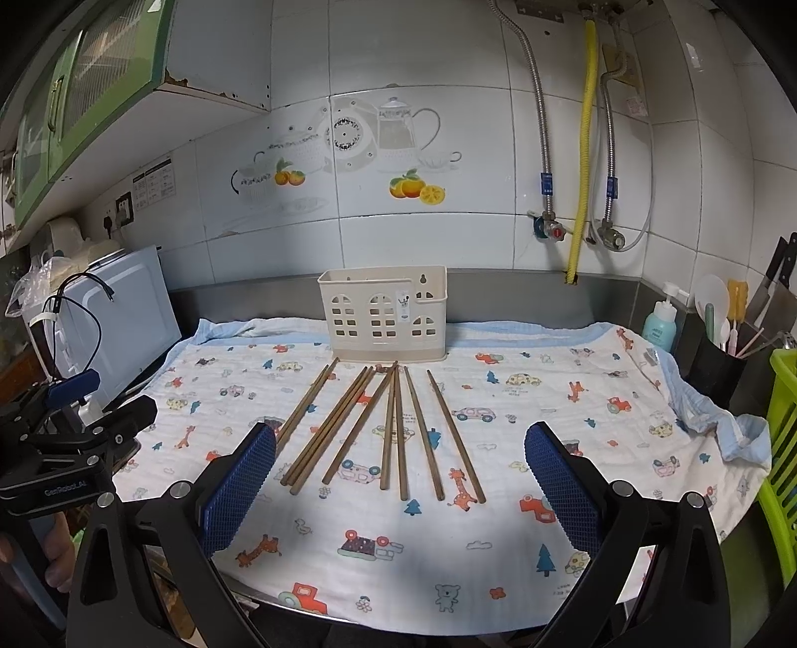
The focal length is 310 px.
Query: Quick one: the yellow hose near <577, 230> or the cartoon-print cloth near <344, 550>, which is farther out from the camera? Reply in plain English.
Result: As for the cartoon-print cloth near <344, 550> and the yellow hose near <577, 230>, the farther away is the yellow hose.
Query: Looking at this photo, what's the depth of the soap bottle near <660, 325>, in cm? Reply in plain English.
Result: From the viewpoint of this photo, the soap bottle near <660, 325> is 39 centimetres away.
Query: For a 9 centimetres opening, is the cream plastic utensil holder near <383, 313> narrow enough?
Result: No.
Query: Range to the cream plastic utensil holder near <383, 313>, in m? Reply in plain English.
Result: The camera is separated from the cream plastic utensil holder near <383, 313> by 0.46 metres.
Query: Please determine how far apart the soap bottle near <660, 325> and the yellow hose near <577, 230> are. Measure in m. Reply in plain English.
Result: The real-world distance between the soap bottle near <660, 325> and the yellow hose near <577, 230> is approximately 0.24 metres.
